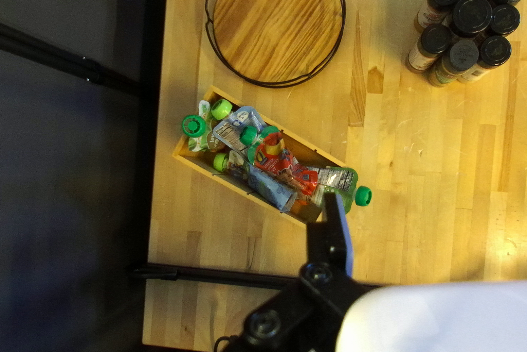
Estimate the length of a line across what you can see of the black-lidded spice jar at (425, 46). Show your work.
Physical span ≈ 4.0 cm
Edge pixels: (417, 39), (438, 57)
Span in pixels = √((438 - 417)² + (57 - 39)²) = 28 px
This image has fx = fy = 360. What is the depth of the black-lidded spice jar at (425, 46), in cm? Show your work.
Depth = focal length × physical span / span in pixels = 360 × 4.0 / 28 = 51.4 cm
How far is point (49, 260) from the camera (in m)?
0.627
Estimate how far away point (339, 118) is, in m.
0.645
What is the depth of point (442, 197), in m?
0.629
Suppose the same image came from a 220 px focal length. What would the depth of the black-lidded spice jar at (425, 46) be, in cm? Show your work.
Depth = focal length × physical span / span in pixels = 220 × 4.0 / 28 = 31.4 cm
